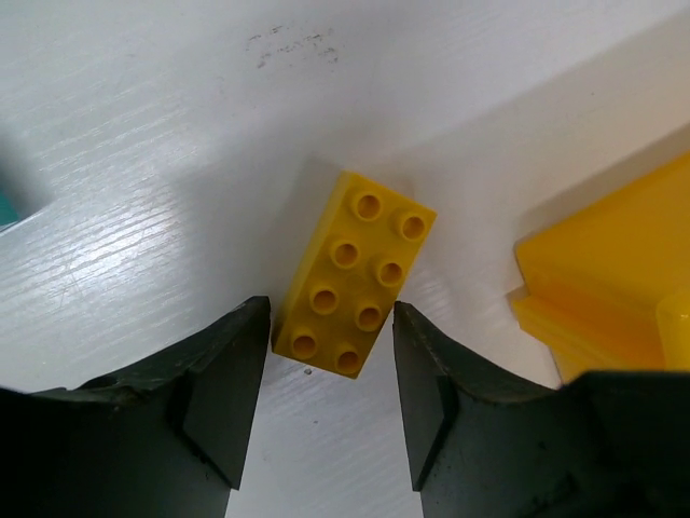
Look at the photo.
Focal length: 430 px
Query: What's the z-distance of the yellow brick at <354, 274> from the camera?
Result: about 13.5 cm
Query: What distance separates pixel <220, 49> from the camera?
Result: about 12.9 cm
Query: Not the pixel distance, the real one: how far is the yellow brick at <354, 274> from pixel <353, 232>?
Result: about 1.3 cm
Query: Distance from pixel <220, 49> to pixel <161, 330>?
Result: about 9.5 cm
Query: Any idea how far pixel <11, 327> is from pixel <289, 78>?
Result: about 12.2 cm
Query: Check: pixel <287, 353> nearer than 30 cm to camera? True or false?
Result: true
